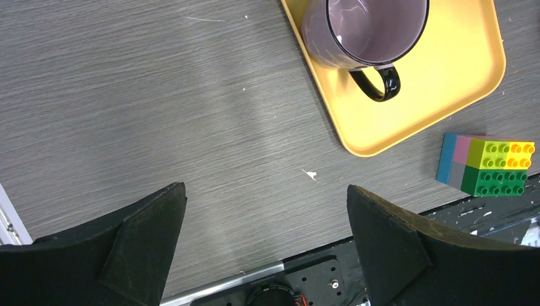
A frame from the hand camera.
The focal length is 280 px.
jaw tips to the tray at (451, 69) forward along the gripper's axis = 20.7cm
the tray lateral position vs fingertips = right 22.1cm
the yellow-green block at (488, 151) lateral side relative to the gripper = right
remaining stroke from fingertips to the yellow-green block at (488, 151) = 10.9cm
